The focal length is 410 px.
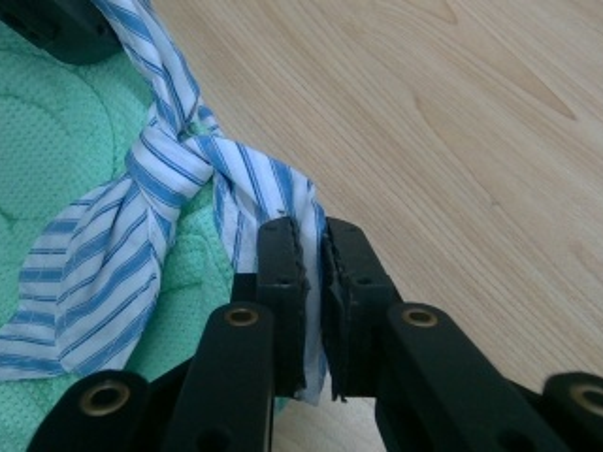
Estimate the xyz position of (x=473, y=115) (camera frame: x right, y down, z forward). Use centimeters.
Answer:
(7.6, -4.9, 18.8)

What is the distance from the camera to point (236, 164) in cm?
9.0

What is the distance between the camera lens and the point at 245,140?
16.9cm

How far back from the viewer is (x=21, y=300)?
11.0 centimetres

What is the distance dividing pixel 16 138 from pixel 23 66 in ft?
0.072

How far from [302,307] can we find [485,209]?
4.88 inches

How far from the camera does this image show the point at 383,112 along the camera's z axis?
0.182 meters

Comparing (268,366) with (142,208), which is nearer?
(268,366)

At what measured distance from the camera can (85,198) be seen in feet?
0.366

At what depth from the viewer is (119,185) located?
0.105 metres

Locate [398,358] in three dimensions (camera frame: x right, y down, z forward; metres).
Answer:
(0.015, 0.021, 0.065)

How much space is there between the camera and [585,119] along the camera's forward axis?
19.5 centimetres

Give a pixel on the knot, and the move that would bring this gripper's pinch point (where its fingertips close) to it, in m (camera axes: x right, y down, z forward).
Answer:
(189,157), offset (-0.026, -0.022, -0.020)

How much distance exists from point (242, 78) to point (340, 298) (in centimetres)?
13.3

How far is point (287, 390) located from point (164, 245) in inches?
1.77

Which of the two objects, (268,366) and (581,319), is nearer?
(268,366)

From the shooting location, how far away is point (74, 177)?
4.64 inches

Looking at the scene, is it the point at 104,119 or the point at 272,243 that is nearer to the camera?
the point at 272,243
